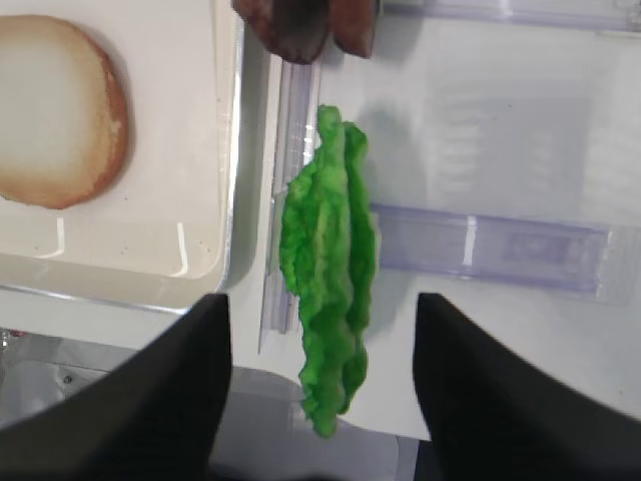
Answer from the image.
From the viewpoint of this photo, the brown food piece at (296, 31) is 18.5 centimetres away.
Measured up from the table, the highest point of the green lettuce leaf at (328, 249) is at 11.9 centimetres.
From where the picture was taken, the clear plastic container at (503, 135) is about 24.2 centimetres away.
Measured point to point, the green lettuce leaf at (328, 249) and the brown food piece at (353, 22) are 8.0 centimetres apart.
